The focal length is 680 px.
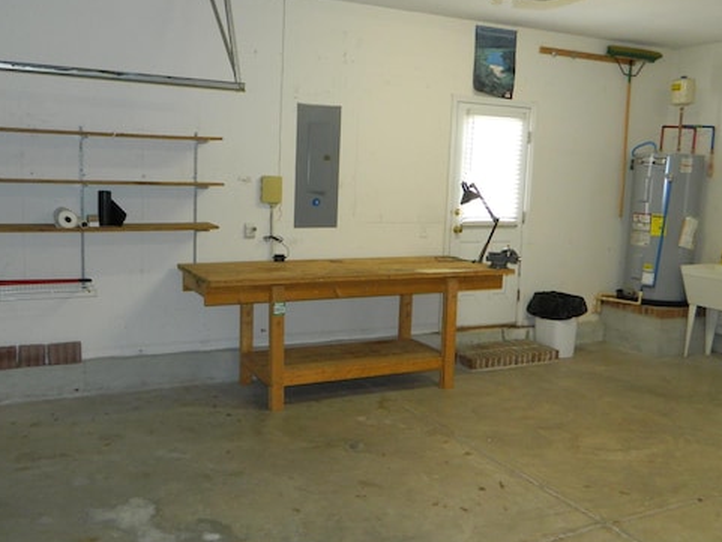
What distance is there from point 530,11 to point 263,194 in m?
2.50

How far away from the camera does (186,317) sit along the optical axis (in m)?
4.75

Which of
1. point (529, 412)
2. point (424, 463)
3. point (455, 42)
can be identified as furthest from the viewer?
point (455, 42)

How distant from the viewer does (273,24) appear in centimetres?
478

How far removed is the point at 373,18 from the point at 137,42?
1.78m

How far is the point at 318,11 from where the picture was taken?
4926 millimetres

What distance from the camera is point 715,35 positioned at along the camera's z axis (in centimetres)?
596

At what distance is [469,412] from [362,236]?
1.61 meters

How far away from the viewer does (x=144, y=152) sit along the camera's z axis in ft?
14.6

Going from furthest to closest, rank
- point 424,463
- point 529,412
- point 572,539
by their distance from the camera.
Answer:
point 529,412
point 424,463
point 572,539

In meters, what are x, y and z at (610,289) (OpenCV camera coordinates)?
(2.38, 0.17, 6.69)

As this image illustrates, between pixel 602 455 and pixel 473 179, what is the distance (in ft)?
8.68

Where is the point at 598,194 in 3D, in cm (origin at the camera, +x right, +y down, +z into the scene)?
(220, -71, 649)

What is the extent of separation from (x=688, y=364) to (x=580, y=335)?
2.97 ft

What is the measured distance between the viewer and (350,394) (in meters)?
4.73

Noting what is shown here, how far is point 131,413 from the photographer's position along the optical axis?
13.5 feet

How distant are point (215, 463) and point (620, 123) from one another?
4.97 m

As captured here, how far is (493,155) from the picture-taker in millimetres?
5864

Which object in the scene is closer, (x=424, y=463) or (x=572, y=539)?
(x=572, y=539)

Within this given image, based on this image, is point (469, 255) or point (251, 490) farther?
point (469, 255)

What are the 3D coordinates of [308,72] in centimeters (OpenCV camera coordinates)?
(-39, -145, 497)

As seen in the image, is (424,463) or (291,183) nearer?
(424,463)

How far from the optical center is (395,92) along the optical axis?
533cm
